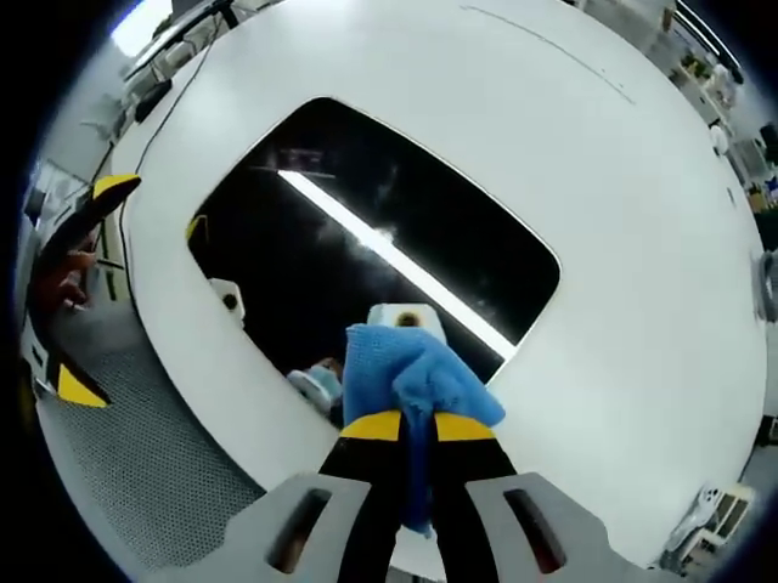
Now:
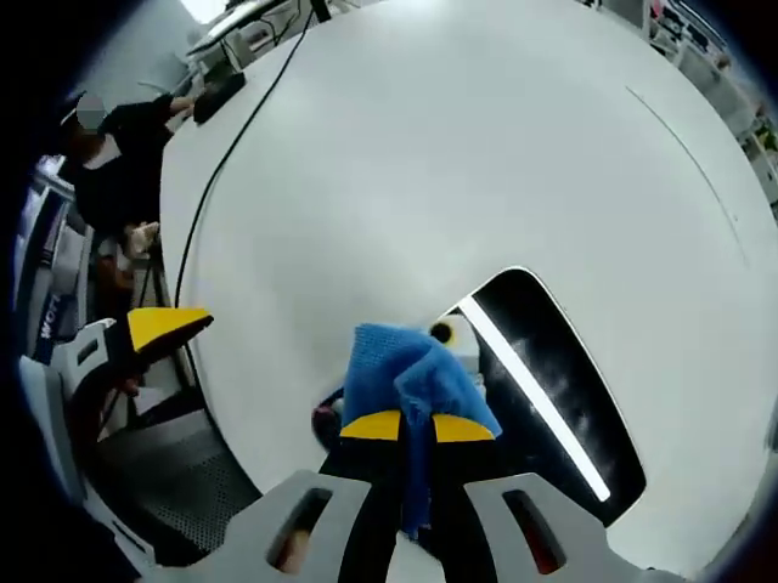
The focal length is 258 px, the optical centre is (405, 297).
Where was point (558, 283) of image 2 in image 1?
[355, 100]
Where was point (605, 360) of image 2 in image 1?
[413, 131]
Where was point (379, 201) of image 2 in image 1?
[243, 106]
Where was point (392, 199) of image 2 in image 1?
[250, 103]
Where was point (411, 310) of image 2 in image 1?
[252, 145]
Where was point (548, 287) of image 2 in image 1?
[346, 103]
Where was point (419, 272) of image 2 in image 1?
[259, 127]
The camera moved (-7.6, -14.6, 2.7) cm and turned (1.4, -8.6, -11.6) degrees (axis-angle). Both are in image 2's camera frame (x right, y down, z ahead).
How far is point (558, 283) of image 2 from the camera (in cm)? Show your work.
Match in image 1: (355, 100)
Lens distortion: too large to triangulate
Estimated depth ≈ 13.6 cm
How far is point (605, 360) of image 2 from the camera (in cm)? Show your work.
Match in image 1: (413, 131)
Lens distortion: too large to triangulate
Estimated depth ≈ 12.4 cm
